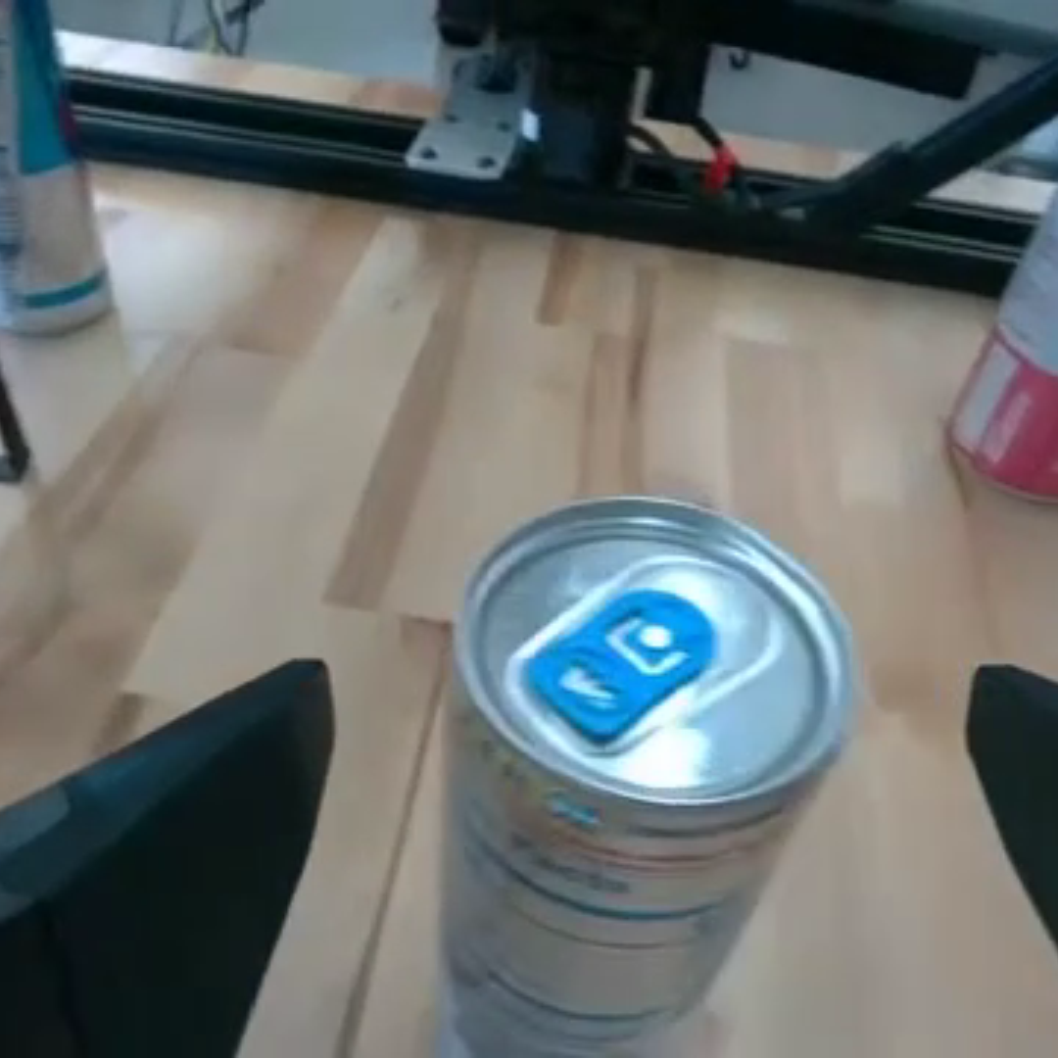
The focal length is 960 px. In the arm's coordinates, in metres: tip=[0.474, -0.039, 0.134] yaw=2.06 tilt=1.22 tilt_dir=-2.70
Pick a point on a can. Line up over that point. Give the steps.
Can: at (648, 739)
Going straight down, the gripper lands at: (649, 723)
Error right in the picture ≈ 0.000 m
Error up in the picture ≈ -0.001 m
Picture right, in the arm's axes = (cos(yaw), sin(yaw)) = (cos(2.06), sin(2.06)) = (-0.470, 0.883)
Picture up, in the arm's axes = (-sin(yaw), cos(yaw)) = (-0.883, -0.470)
Move = error right * picture right + error up * picture up = 0.000 * (-0.470, 0.883) + (-0.001) * (-0.883, -0.470) = (0.001, 0.000) m
Target = tip + move = (0.474, -0.039) + (0.001, 0.000) = (0.475, -0.039) m
Distance to move = sqrt(0.001^2 + 0.000^2) = 0.001 m
Already lined up (within 0.02 m)? 0.001 < 0.02, so yes
